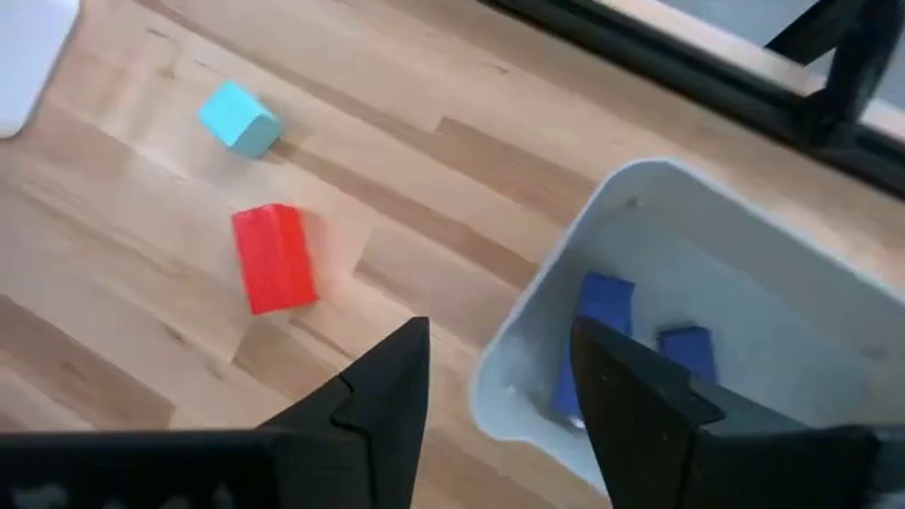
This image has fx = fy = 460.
What gripper opening do I need for the red block at (275, 260) in inches? Answer: 1.5
Now find how far the blue-purple block at (683, 344) is from the small teal block at (241, 120). Give it in inches. Answer: 11.1
Estimate the actual length of the red block at (275, 260). Give it in inches. Answer: 2.3
